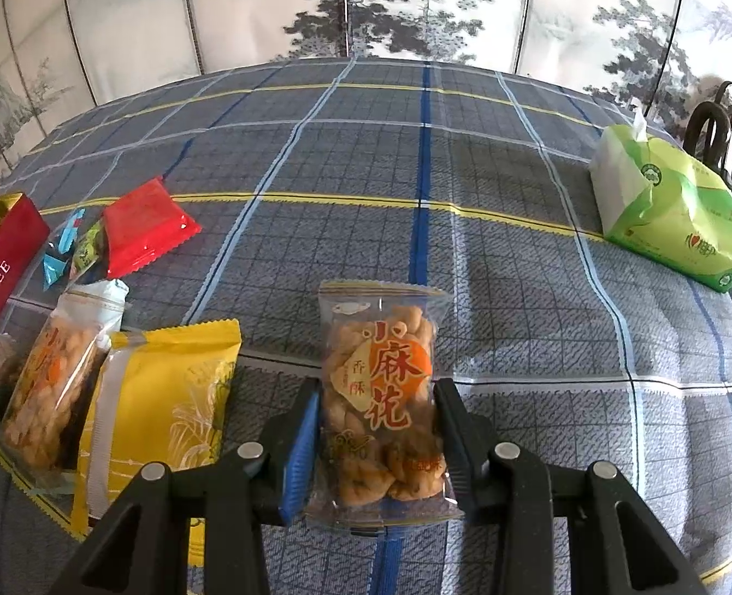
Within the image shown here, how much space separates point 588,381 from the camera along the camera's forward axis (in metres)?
0.117

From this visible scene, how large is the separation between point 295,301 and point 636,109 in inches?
48.37

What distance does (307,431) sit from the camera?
90 millimetres

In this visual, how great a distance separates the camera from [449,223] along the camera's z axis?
182mm

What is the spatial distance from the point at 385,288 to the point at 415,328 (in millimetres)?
28

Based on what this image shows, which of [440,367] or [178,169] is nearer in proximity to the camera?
[440,367]

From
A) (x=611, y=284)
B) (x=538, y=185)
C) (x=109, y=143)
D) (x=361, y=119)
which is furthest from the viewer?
(x=109, y=143)

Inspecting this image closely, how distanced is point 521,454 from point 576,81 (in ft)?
3.699

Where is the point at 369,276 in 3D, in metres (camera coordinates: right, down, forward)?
(0.001, -0.010, 0.161)

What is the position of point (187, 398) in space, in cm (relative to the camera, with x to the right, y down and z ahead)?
(-6.8, 3.8, 11.1)

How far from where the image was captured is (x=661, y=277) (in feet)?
0.520

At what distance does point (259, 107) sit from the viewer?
0.983ft

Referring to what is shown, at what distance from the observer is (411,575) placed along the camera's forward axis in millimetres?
84

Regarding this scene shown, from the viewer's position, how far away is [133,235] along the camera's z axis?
0.536ft

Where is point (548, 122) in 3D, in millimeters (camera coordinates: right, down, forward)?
(190, -185, 281)

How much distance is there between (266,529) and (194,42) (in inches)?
47.05

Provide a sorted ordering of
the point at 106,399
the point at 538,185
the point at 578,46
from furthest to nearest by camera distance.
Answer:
the point at 578,46 → the point at 538,185 → the point at 106,399

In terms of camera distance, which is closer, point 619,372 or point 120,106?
point 619,372

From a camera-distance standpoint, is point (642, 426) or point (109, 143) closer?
point (642, 426)

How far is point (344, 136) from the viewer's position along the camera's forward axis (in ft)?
0.811

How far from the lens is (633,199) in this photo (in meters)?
0.147

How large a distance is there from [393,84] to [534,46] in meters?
0.744

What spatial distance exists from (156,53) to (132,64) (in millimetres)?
111
